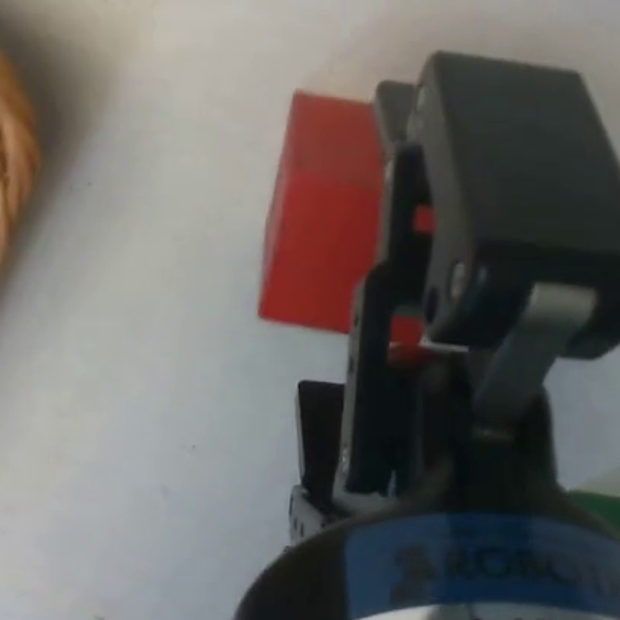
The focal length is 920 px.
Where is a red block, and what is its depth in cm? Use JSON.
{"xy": [326, 208], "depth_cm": 23.6}
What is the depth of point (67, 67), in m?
0.273
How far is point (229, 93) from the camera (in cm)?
27.4
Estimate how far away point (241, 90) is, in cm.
27.3
